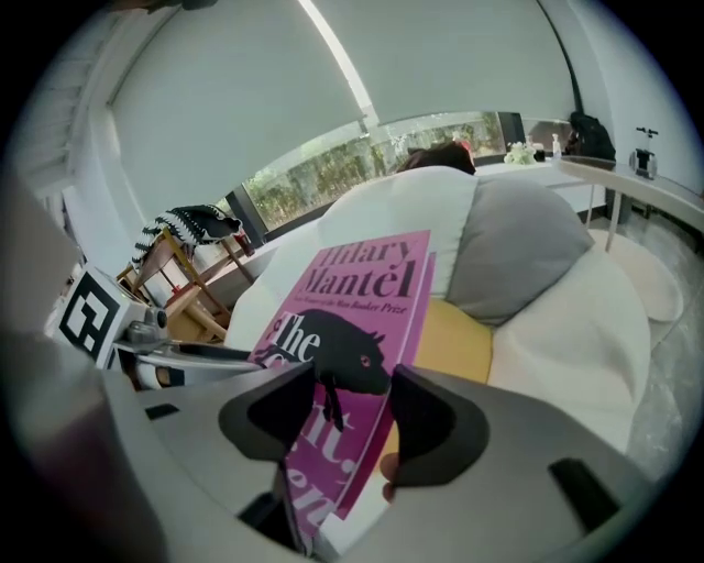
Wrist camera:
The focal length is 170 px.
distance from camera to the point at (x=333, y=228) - 489 millimeters
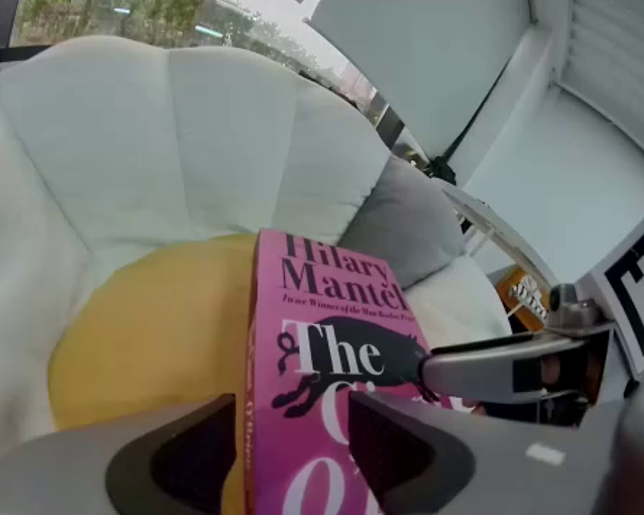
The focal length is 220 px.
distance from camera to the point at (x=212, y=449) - 56 millimeters
